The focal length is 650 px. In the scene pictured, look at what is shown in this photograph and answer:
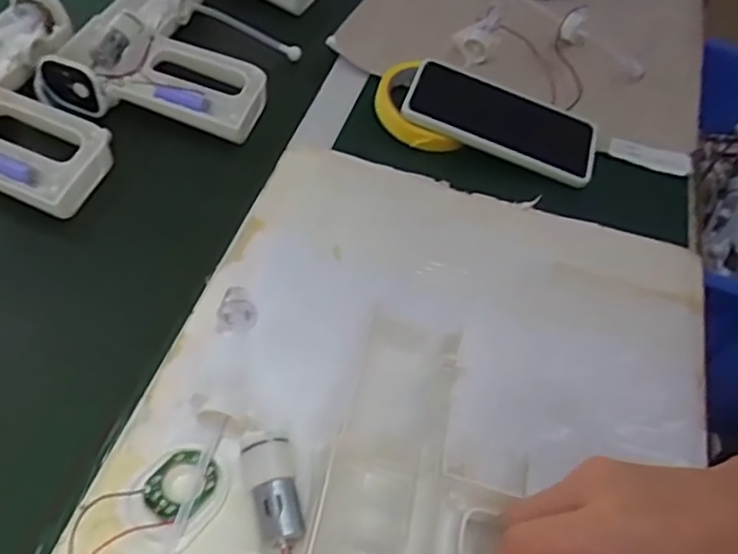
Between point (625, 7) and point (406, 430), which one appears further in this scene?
point (625, 7)

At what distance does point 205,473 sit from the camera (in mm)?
363

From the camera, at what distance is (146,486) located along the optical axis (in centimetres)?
35.4

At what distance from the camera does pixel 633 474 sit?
297mm

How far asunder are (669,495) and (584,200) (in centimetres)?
29.8

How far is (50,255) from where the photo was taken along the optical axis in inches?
19.53

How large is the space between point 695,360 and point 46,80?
566 mm

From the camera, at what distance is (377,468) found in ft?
1.239

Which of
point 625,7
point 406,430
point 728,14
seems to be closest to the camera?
point 406,430

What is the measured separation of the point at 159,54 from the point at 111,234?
20.4cm

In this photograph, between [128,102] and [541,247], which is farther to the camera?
[128,102]

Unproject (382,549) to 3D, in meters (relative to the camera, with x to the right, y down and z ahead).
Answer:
(0.007, 0.149, 0.354)

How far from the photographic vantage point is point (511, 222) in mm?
514

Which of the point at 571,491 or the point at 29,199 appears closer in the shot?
the point at 571,491

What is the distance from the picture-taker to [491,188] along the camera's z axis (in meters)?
0.530

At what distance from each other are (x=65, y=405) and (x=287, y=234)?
8.73 inches

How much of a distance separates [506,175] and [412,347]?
0.189 metres

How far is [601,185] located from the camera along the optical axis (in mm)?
545

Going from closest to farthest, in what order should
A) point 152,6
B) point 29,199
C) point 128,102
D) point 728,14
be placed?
point 29,199, point 128,102, point 152,6, point 728,14

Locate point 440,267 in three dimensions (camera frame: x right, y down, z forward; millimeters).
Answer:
(53, -7, 482)

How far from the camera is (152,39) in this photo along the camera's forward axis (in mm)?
632

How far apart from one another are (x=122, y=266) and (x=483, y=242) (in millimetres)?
288

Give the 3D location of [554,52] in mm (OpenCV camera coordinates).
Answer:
(189, -228, 659)
